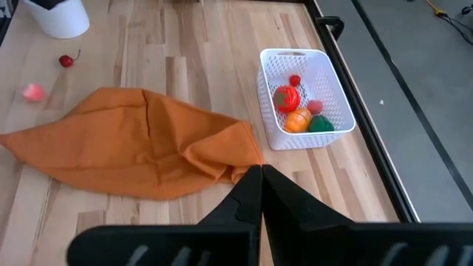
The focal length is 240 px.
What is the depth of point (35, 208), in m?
0.350
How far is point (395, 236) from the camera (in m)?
0.036
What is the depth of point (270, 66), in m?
0.508
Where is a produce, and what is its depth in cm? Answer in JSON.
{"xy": [288, 97], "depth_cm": 46.7}
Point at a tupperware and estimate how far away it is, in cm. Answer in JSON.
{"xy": [336, 96], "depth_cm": 46.5}
